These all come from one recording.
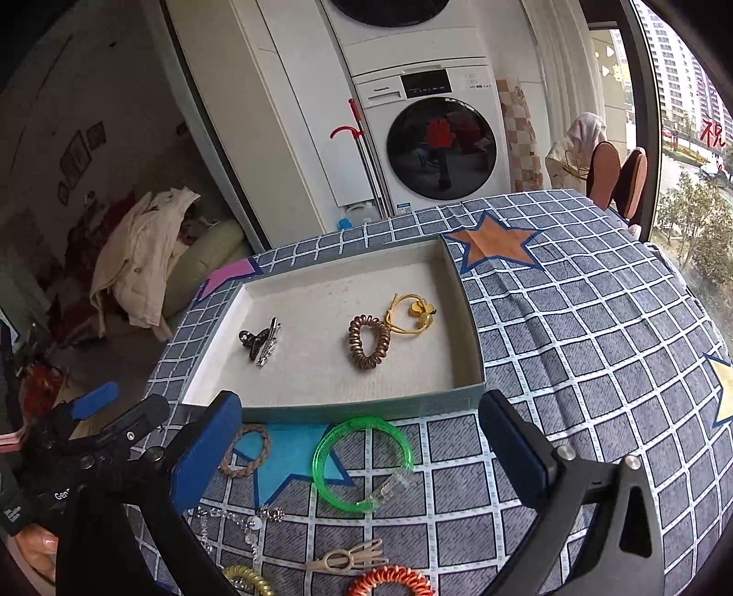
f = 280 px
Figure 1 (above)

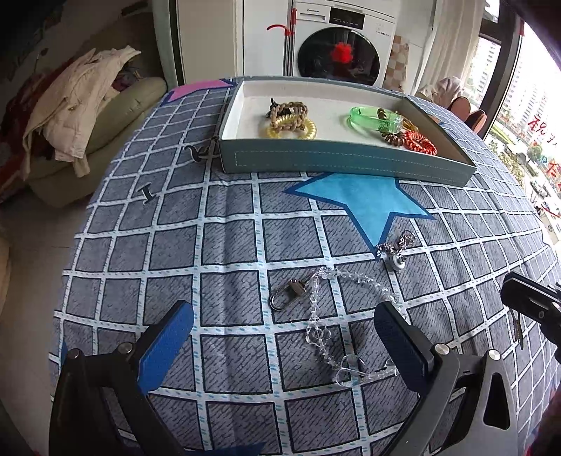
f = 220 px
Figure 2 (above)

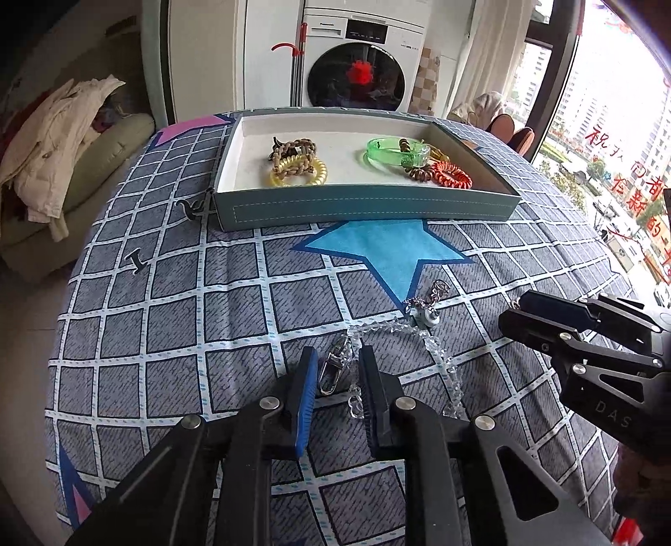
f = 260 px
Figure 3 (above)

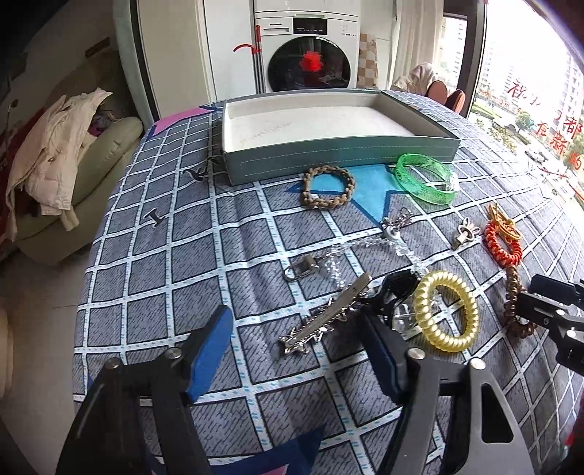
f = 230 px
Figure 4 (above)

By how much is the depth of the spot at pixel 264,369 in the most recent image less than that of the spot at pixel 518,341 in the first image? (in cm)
11.7
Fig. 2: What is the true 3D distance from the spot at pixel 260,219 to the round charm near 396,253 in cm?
10.5
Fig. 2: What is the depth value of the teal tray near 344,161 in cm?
18.2
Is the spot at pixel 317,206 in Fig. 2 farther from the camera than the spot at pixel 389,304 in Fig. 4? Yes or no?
yes
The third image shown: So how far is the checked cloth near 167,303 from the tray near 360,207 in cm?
15.5
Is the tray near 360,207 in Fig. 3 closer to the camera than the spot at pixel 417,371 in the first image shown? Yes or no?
yes
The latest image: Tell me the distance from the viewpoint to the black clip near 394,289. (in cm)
11.3
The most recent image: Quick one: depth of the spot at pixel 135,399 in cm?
5.4
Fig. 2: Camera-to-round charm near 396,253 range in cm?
14.5
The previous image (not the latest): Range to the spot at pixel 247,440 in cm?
5.9
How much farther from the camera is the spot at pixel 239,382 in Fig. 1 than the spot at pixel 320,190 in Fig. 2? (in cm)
11.2
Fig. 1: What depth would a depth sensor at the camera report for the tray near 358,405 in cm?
19.4
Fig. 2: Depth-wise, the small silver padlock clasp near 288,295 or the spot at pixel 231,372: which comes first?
spot at pixel 231,372
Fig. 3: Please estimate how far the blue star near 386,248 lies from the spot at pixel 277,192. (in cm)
8.8
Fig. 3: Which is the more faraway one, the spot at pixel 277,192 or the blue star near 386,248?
blue star near 386,248
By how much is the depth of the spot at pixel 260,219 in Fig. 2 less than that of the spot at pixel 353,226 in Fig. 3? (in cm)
4.2
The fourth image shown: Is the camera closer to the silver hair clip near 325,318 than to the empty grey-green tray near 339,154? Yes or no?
yes
